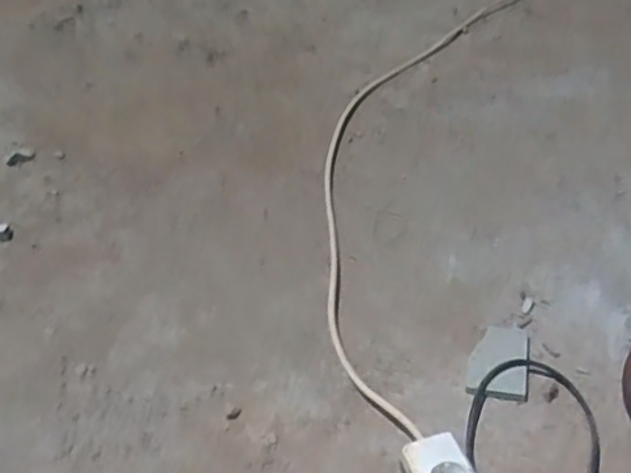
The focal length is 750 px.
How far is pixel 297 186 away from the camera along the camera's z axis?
47.24 inches

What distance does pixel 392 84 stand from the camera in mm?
1450

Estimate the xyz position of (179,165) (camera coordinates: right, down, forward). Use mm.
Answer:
(-223, -118, 1263)

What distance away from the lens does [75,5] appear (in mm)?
1928

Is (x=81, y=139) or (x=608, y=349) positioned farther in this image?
(x=81, y=139)

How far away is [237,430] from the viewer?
814 mm

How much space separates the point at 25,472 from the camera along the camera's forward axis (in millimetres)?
801

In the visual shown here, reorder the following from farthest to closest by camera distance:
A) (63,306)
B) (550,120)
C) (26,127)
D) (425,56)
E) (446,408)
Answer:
(425,56) → (26,127) → (550,120) → (63,306) → (446,408)

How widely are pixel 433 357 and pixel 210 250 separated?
0.381m

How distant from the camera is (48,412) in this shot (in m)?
0.857

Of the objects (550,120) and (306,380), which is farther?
(550,120)

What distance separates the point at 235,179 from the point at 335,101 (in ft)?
1.116

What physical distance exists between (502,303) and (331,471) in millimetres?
317

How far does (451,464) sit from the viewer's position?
715 millimetres

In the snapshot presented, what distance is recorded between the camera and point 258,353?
906mm

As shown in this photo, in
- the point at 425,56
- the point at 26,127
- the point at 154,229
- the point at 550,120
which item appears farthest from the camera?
the point at 425,56

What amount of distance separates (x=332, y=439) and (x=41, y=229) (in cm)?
58.4

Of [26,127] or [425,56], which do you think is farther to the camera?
[425,56]

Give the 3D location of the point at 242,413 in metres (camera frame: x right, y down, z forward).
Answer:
(-0.079, 0.193, 0.829)

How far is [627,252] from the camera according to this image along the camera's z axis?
3.208 ft

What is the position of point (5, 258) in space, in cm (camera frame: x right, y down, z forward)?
(-42.4, 2.9, 107.9)

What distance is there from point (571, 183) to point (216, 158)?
0.582 meters

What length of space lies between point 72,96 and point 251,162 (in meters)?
0.444
